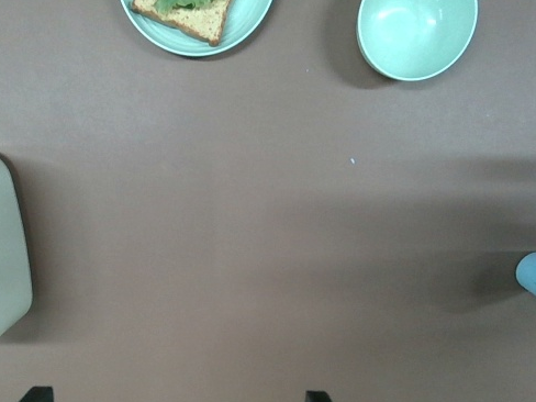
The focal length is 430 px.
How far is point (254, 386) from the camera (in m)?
0.667
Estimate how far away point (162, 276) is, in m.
0.628
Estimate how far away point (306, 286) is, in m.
0.625
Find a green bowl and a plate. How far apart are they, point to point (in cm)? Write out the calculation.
Green bowl: pixel (414, 28), depth ≈ 52.8 cm
Plate: pixel (253, 1), depth ≈ 53.0 cm
Offset in the image plane ≈ 20.5 cm
Depth offset = 53.0 - 52.8 = 0.2 cm
Total distance = sqrt(offset in the image plane^2 + depth offset^2) = sqrt(20.5^2 + 0.2^2) = 20.5 cm
